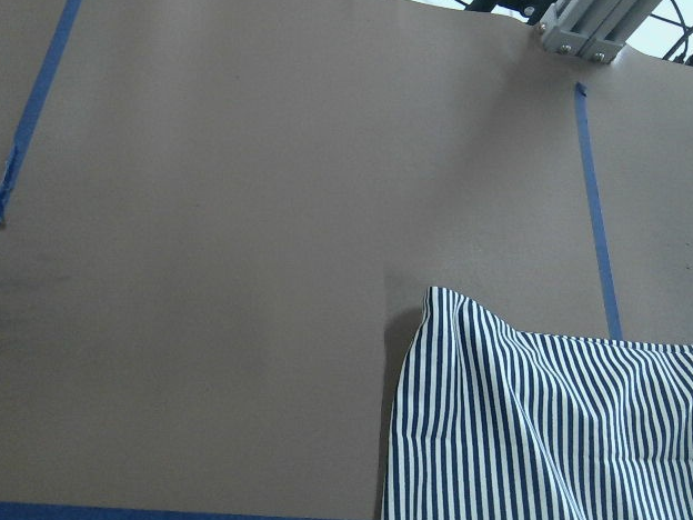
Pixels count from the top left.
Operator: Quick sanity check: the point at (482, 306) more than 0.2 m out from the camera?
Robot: yes
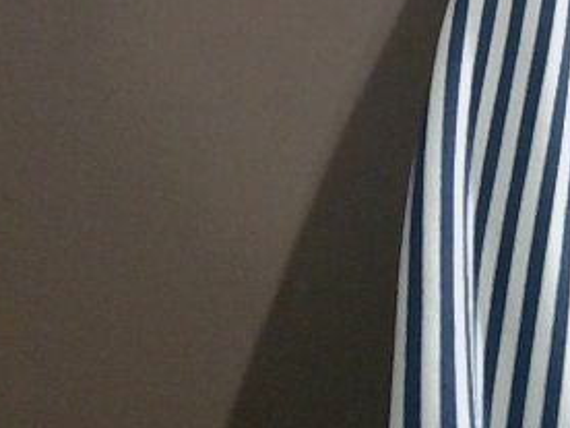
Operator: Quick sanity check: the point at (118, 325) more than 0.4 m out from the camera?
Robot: no
